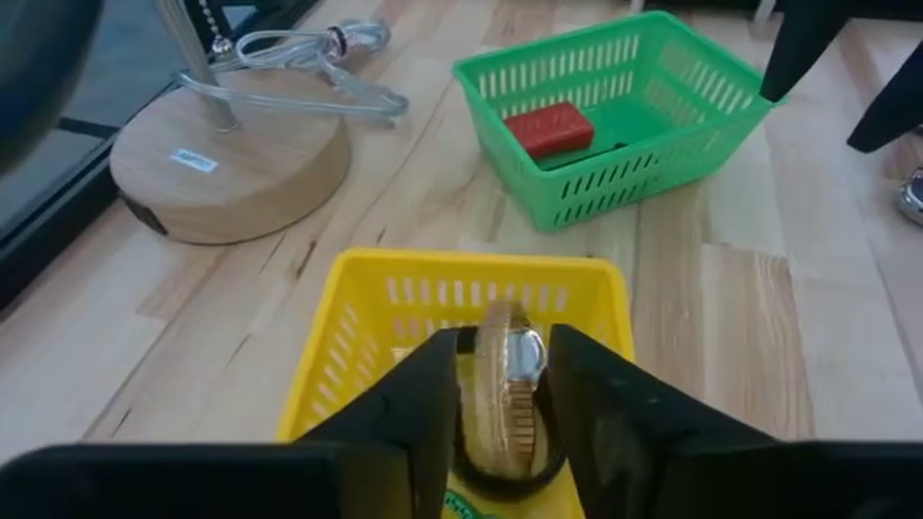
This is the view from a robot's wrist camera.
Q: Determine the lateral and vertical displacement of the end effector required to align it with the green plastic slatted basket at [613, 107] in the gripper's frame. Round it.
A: right: 0.10 meters / up: 0.05 meters
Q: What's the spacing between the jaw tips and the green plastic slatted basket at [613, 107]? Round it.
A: 0.28 meters
